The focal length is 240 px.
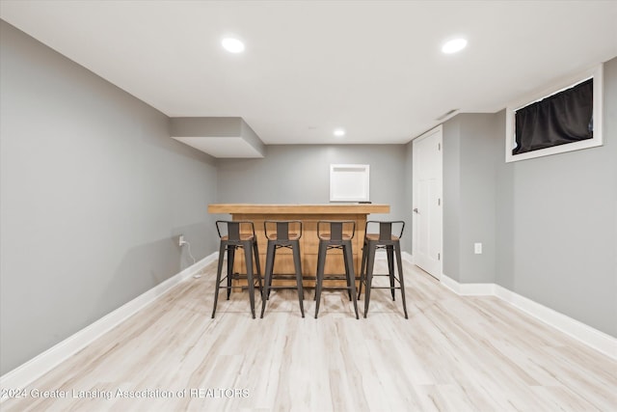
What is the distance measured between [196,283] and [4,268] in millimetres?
2132

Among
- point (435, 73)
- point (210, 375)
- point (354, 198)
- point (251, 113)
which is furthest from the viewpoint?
point (354, 198)

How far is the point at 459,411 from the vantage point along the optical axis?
1.39 meters

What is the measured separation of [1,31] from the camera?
1467mm

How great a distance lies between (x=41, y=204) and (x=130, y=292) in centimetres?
123

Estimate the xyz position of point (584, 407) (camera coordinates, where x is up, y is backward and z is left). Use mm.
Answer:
(-1164, -1413, -1596)

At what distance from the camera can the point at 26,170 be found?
5.26ft

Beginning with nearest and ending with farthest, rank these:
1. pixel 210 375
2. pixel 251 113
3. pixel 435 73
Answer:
pixel 210 375 < pixel 435 73 < pixel 251 113

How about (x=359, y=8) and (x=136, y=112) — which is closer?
(x=359, y=8)

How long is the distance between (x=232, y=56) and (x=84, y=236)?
190 centimetres

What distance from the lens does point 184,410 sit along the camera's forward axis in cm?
140

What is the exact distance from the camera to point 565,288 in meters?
2.21

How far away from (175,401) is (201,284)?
82.8 inches

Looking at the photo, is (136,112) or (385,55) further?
(136,112)

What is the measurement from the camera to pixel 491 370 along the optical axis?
68.0 inches

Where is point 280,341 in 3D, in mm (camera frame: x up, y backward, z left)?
(-1146, -2076, 241)

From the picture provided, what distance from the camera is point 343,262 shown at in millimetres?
3068

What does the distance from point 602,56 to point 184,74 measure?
3322 mm

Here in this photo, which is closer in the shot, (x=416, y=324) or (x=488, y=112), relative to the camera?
(x=416, y=324)

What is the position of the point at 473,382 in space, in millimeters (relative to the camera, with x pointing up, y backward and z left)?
(-1161, -1610, -1088)

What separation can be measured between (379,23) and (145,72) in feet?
6.37

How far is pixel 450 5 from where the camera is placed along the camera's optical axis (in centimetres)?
135

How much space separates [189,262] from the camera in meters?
3.75
